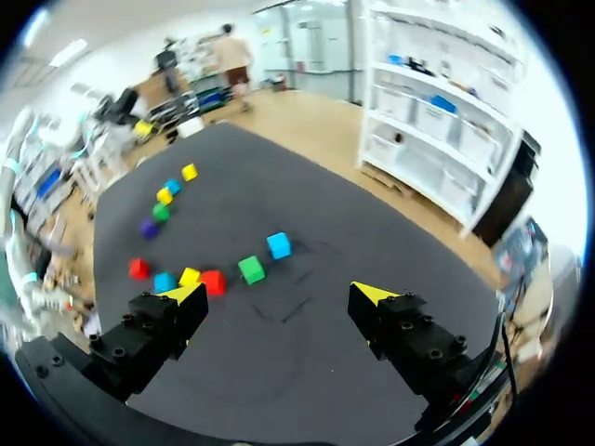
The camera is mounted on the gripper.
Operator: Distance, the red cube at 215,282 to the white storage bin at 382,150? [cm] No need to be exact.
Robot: 155
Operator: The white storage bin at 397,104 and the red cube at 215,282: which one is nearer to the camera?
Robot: red cube
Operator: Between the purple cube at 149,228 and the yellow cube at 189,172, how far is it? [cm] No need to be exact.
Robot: 21
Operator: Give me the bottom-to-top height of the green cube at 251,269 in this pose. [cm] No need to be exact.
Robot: 3
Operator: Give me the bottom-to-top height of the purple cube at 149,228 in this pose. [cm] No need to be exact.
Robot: 3
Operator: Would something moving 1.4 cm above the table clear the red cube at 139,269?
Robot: No
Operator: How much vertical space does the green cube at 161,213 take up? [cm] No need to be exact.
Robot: 3
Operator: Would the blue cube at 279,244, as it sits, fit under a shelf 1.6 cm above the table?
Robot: No
